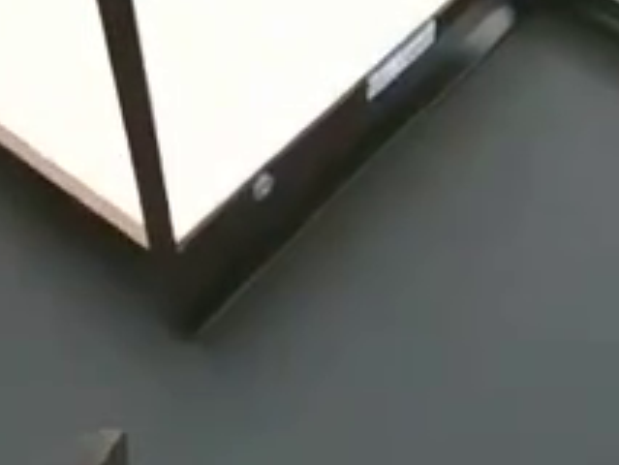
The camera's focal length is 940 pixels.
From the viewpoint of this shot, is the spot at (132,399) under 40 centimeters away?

Yes

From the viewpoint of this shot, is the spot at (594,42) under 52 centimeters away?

Yes

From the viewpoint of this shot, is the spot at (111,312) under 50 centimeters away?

Yes

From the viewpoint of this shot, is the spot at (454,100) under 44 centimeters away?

Yes

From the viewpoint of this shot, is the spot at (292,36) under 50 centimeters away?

Yes

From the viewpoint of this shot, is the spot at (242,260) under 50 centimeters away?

Yes

